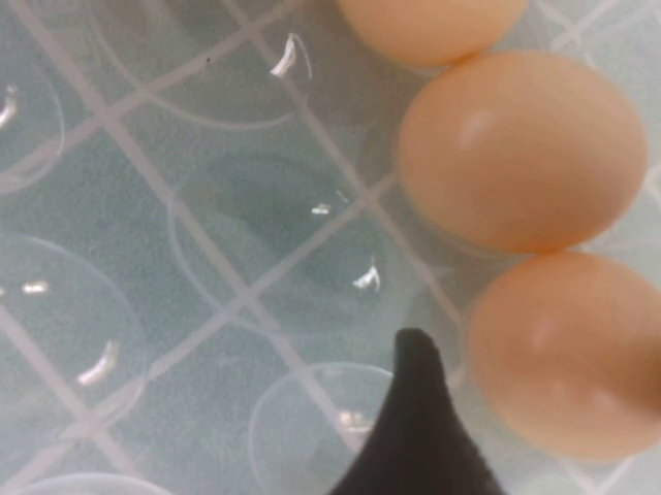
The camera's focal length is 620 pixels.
From the camera, how far is the spot at pixel (23, 248)? Round it.
=> 0.13 m
i need the depth for the spot at pixel (480, 108)
Round it.
=> 0.13 m
what is distance between the spot at pixel (23, 248) and the spot at pixel (448, 300)
Round it.
=> 0.10 m
The spot at pixel (397, 242) closer than 0.27 m to the lens?
=> yes
